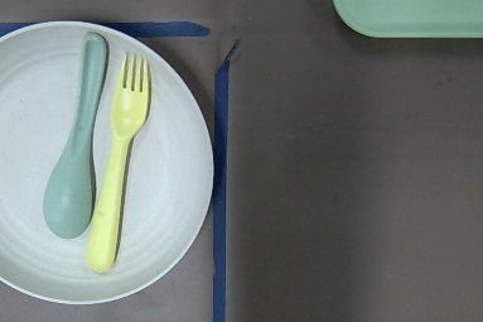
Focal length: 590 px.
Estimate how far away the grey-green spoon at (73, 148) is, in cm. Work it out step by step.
Actual span ≈ 14.9 cm
Opposite edges: (64, 238), (84, 39)
Span in pixels = sqrt((84 - 64)^2 + (238 - 39)^2) = 200 px
Distance = focal length * actual span / span in pixels = 590 * 14.9 / 200 = 44.0 cm
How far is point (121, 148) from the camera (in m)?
0.44
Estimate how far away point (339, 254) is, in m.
0.46
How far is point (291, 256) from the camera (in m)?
0.47
